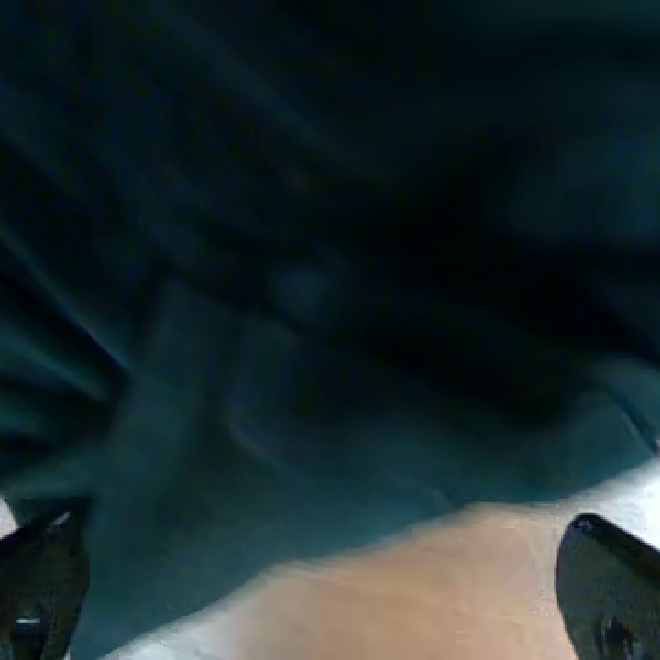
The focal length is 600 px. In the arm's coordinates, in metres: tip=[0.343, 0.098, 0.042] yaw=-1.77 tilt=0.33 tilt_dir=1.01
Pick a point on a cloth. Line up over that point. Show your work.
Cloth: pixel (261, 275)
Where the gripper would land: (379, 422)
Gap right in the image ≈ -0.031 m
Gap up in the image ≈ 0.032 m
Image right, in the arm's axes = (cos(yaw), sin(yaw)) = (cos(-1.77), sin(-1.77)) = (-0.198, -0.980)
Image up, in the arm's axes = (-sin(yaw), cos(yaw)) = (0.980, -0.198)
Move = gap right × image right + gap up × image up = -0.031 × (-0.198, -0.980) + 0.032 × (0.980, -0.198) = (0.037, 0.024) m
New position = tip + move = (0.343, 0.098) + (0.037, 0.024) = (0.380, 0.122) m
Distance to move = √(0.037² + 0.024²) = 0.044 m
Lined up before the move (within 0.02 m)? 0.044 ≥ 0.02, so no
